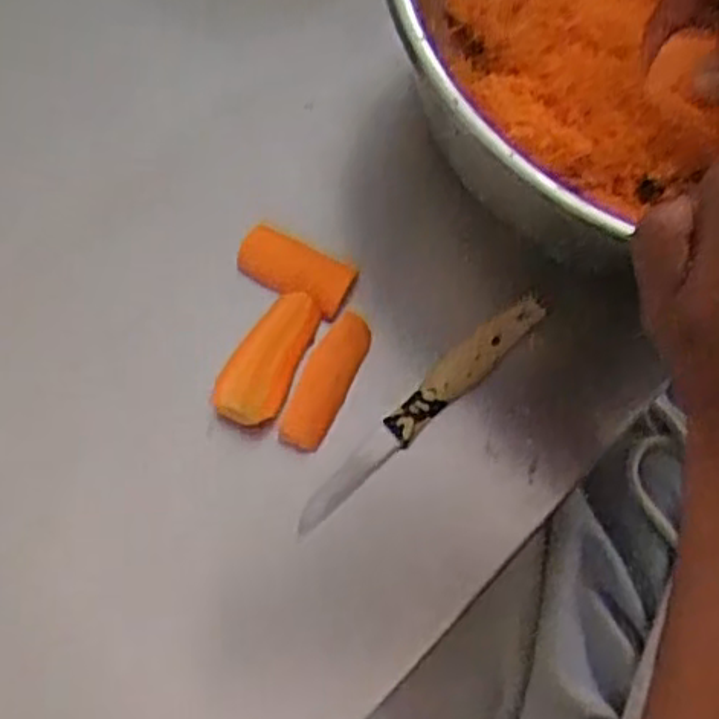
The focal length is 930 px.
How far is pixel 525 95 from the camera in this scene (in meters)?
0.469

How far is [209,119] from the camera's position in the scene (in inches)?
19.92

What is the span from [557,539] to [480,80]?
0.241m

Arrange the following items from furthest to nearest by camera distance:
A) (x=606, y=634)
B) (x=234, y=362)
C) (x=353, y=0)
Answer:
1. (x=353, y=0)
2. (x=606, y=634)
3. (x=234, y=362)

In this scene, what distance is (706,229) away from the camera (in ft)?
1.078

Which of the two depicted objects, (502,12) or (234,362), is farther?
(502,12)

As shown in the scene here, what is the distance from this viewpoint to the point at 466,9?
488 mm

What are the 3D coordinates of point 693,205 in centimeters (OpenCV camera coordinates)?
(11.8, -5.4, 33.0)

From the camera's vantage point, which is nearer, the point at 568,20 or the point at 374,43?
the point at 568,20

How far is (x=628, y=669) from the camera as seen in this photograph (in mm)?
469

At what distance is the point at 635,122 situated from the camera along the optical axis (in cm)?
47.6

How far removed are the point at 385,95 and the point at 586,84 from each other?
12.2cm

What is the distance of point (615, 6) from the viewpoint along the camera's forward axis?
1.616 ft

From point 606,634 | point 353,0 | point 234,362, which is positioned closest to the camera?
point 234,362

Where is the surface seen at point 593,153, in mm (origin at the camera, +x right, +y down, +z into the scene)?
(119, -105, 474)

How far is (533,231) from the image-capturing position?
17.59 inches

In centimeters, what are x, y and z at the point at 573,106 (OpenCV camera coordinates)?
(10.9, -12.9, 47.5)

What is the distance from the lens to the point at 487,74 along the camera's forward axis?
0.486 meters

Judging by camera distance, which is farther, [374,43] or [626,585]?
[374,43]

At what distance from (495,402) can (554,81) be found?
16.8 centimetres

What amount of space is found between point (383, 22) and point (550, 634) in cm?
34.9

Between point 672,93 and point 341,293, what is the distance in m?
0.176

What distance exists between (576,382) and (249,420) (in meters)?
0.157
